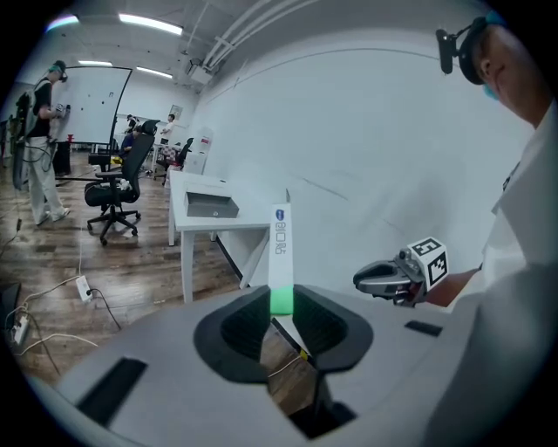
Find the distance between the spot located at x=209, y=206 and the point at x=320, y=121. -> 77 centimeters
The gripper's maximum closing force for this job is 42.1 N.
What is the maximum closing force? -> The maximum closing force is 42.1 N.
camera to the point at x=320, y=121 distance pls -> 66 centimeters
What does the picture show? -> A fisheye view of a room with a wooden floor, where a gripper holds a slim white and green object above a light surface while people wearing head-mounted gear stand nearby.
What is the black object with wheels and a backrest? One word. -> Chair
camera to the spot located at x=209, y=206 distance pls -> 52 centimeters
